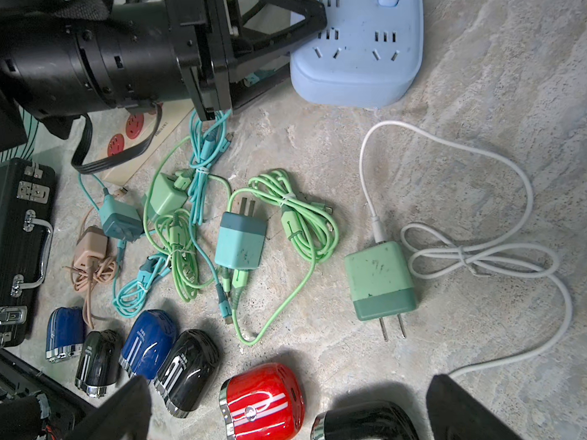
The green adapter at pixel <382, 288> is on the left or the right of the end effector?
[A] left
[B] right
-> [B]
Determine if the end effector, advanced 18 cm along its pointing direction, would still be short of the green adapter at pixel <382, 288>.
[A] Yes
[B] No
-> [B]
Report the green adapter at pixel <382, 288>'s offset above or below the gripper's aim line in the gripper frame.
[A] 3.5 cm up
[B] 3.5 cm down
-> [B]
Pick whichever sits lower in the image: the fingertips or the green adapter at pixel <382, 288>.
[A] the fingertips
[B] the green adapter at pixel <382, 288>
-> [A]
